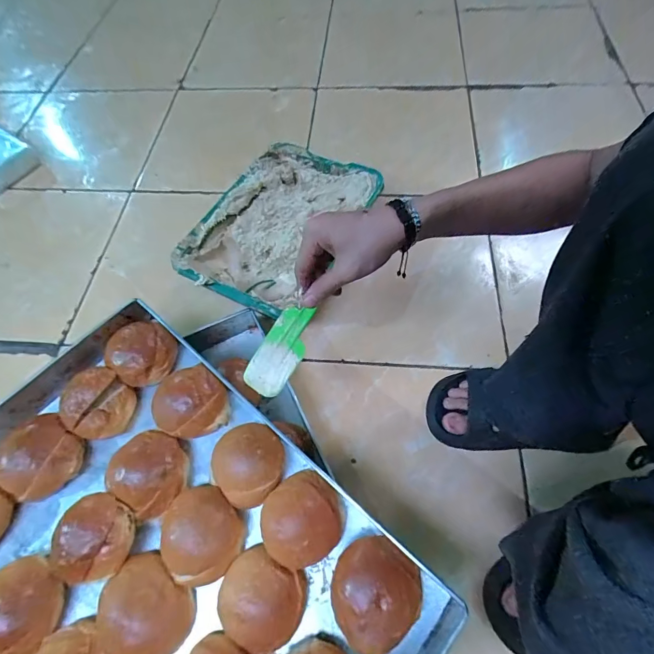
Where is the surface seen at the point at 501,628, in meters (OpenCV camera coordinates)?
(0.208, 0.358, 0.443)

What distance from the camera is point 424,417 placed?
58.9cm

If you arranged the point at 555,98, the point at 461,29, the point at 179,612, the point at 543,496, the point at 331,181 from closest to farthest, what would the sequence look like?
the point at 179,612 < the point at 543,496 < the point at 331,181 < the point at 555,98 < the point at 461,29

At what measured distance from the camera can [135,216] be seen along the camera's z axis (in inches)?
30.39

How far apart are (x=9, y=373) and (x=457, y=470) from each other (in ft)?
2.577

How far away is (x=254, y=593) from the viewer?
16.34 inches

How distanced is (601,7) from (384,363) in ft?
4.422

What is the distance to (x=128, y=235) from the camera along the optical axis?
78.3cm

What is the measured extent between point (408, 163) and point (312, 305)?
61.4 cm

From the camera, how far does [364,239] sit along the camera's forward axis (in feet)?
1.142

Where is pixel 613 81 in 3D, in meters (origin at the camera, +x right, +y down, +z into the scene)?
(0.700, -0.598, 0.911)

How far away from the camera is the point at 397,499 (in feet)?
1.765

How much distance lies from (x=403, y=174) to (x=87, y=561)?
86.5 centimetres

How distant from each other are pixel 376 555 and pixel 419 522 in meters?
0.132

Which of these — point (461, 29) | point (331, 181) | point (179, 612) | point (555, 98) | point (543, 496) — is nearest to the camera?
point (179, 612)

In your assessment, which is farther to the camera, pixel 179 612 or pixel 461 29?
pixel 461 29

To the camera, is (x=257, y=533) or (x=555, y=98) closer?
(x=257, y=533)

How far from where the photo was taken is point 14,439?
50.9 centimetres

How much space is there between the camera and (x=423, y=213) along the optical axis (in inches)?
13.87

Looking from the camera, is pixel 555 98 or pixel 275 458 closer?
pixel 275 458

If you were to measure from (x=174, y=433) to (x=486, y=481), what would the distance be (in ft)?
1.496

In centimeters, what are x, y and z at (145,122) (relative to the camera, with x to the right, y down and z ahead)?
(-51.0, -57.3, 104.9)

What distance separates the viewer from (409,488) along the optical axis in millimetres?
546
